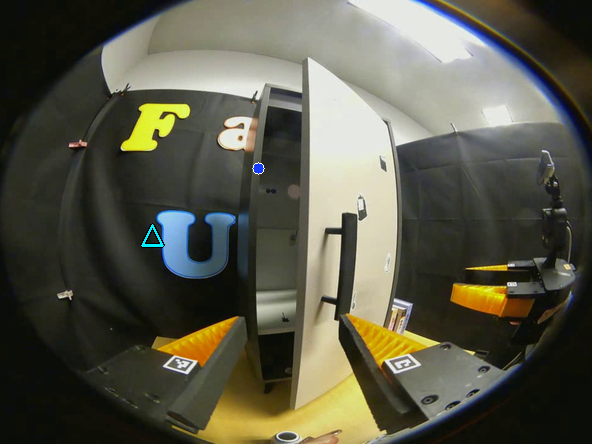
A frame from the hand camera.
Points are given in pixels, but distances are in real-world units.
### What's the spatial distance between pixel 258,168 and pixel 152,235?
582 millimeters

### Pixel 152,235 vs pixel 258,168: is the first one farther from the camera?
Yep

